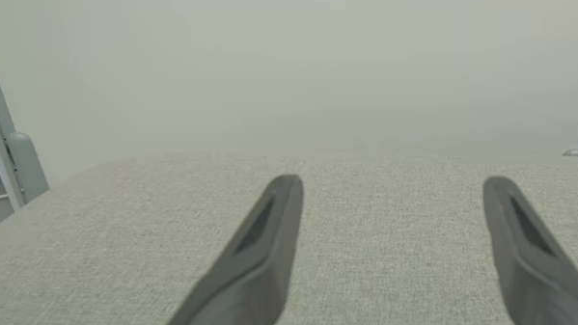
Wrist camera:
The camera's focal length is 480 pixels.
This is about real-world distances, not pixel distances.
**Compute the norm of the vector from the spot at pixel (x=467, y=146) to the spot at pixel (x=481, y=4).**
Roughly 22 centimeters.

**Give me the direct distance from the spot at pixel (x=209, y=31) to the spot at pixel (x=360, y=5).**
Approximately 24 centimeters.

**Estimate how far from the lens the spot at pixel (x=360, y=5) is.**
The depth is 68 centimeters.

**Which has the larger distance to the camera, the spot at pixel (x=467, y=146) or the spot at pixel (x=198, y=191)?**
It would be the spot at pixel (x=467, y=146).

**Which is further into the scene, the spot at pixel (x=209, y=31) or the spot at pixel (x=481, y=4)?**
The spot at pixel (x=209, y=31), I'd say.

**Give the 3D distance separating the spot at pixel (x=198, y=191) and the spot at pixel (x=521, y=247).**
Best guess: 38 centimeters.

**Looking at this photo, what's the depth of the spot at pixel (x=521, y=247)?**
Maybe 8 centimeters.

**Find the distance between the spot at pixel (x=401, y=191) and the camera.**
Maybe 38 centimeters.

